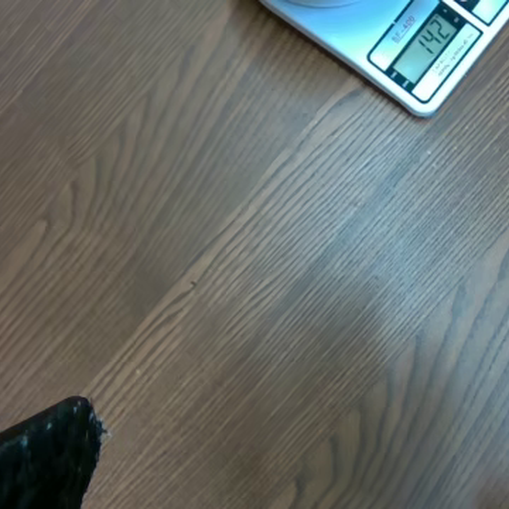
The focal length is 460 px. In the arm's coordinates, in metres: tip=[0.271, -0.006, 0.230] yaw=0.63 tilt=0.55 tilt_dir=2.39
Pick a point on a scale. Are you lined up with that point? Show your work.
Scale: pixel (412, 43)
Where the gripper would land: (355, 331)
Gap right in the picture ≈ 0.041 m
Gap up in the picture ≈ 0.207 m
Picture right, in the arm's axes = (cos(yaw), sin(yaw)) = (cos(0.63), sin(0.63)) = (0.808, 0.589)
Picture up, in the arm's axes = (-sin(yaw), cos(yaw)) = (-0.589, 0.808)
Move = gap right × picture right + gap up × picture up = 0.041 × (0.808, 0.589) + 0.207 × (-0.589, 0.808) = (-0.089, 0.191) m
Goal = tip + move = (0.271, -0.006) + (-0.089, 0.191) = (0.182, 0.185) m
Distance to move = √((-0.089)² + 0.191²) = 0.211 m
Lined up (within 0.02 m)? 0.211 ≥ 0.02, so no
